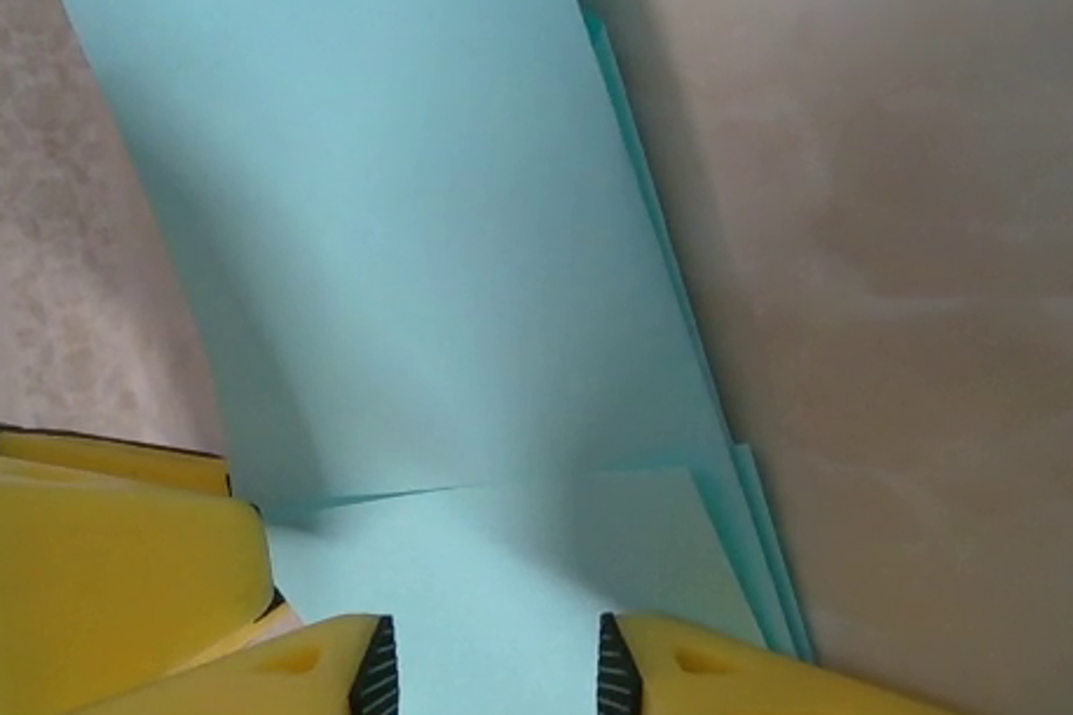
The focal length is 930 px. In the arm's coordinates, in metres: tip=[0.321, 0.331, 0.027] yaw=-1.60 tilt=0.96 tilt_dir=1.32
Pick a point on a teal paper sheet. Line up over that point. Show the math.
Teal paper sheet: pixel (497, 587)
Going straight down, the gripper lands at: (584, 620)
Offset right in the image ≈ -0.014 m
Offset up in the image ≈ -0.002 m
Image right, in the arm's axes = (cos(yaw), sin(yaw)) = (cos(-1.60), sin(-1.60)) = (-0.029, -1.000)
Image up, in the arm's axes = (-sin(yaw), cos(yaw)) = (1.000, -0.029)
Move = offset right × image right + offset up × image up = -0.014 × (-0.029, -1.000) + (-0.002) × (1.000, -0.029) = (-0.002, 0.014) m
Goal = tip + move = (0.321, 0.331) + (-0.002, 0.014) = (0.319, 0.345) m
Distance to move = √((-0.002)² + 0.014²) = 0.014 m
Lined up to begin with (within 0.02 m)? 0.014 < 0.02, so yes
